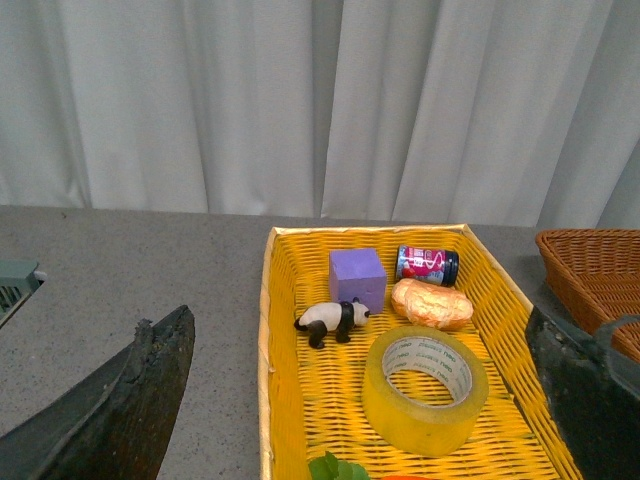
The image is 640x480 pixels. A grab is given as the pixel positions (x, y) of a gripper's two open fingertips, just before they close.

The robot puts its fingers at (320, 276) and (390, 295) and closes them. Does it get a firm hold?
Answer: Yes

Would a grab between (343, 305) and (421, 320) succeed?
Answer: No

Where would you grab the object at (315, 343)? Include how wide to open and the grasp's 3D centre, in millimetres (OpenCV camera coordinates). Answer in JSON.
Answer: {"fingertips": [[320, 284], [393, 298]], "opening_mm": 89, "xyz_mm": [45, 54, 486]}

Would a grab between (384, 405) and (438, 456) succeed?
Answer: No

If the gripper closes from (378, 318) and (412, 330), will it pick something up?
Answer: No

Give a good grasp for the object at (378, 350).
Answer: [[356, 365], [395, 379]]

